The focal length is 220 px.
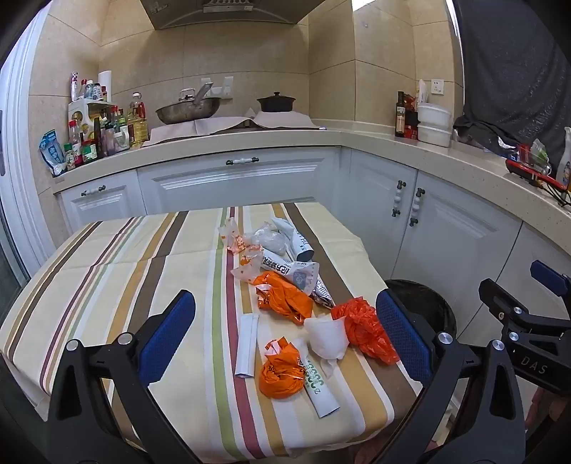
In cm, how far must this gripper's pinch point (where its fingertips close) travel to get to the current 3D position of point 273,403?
12.9

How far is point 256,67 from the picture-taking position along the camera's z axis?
3.398 feet

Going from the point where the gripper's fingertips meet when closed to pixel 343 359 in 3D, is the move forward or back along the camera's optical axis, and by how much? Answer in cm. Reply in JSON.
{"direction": "forward", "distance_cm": 7.0}

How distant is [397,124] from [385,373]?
3.406 feet

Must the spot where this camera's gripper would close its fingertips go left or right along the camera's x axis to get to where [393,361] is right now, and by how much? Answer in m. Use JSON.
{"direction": "right", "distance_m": 0.109}

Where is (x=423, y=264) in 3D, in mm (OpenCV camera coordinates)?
(410, 100, 564)

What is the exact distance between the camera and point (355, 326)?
0.206 metres

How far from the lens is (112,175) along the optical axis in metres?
0.580

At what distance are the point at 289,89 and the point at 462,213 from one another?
1.197 meters

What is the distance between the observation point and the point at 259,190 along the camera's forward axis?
0.819m

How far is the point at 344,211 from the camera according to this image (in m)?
0.943

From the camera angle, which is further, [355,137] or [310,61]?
[310,61]

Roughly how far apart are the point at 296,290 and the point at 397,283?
43.4 centimetres

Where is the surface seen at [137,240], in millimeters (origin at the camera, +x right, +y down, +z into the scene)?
(-336, 21, 416)

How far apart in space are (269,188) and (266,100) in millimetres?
467

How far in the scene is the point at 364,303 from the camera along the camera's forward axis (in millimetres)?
208

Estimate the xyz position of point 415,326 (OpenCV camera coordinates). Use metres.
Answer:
(0.053, 0.039, 0.073)

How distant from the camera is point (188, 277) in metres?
0.319

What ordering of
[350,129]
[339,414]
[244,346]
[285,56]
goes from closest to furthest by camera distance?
[339,414], [244,346], [350,129], [285,56]

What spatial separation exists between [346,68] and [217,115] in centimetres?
74.8

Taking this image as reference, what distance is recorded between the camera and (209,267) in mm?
341

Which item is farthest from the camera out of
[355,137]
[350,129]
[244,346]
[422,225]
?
[350,129]

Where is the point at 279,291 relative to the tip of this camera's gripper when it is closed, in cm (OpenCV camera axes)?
(-0.7, 3.2, 10.9)

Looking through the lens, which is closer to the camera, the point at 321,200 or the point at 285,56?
the point at 321,200

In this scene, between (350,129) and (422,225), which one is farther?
(350,129)

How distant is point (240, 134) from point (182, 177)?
0.835ft

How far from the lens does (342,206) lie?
942 mm
